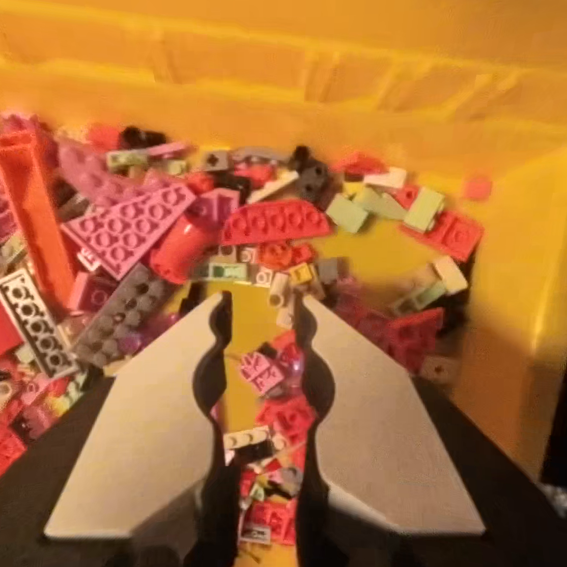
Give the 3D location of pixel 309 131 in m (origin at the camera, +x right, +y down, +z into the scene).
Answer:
(0.009, -0.054, 0.164)

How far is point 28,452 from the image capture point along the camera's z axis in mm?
70

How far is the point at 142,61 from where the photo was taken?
0.429 feet

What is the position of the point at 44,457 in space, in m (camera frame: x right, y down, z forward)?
(-0.044, 0.032, 0.070)

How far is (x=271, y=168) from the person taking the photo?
18.5 cm

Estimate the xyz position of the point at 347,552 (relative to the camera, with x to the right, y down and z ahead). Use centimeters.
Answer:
(1.1, 4.8, 6.7)

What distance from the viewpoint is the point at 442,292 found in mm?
189

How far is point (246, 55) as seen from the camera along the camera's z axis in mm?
125

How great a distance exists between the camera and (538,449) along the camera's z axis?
0.148 metres

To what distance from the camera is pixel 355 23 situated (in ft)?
0.355

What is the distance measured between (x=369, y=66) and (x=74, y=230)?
12.7cm

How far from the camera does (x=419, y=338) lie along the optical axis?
0.613 feet

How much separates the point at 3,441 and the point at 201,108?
6.87 inches

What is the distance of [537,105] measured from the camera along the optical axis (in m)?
0.133

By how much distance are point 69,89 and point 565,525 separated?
178 mm
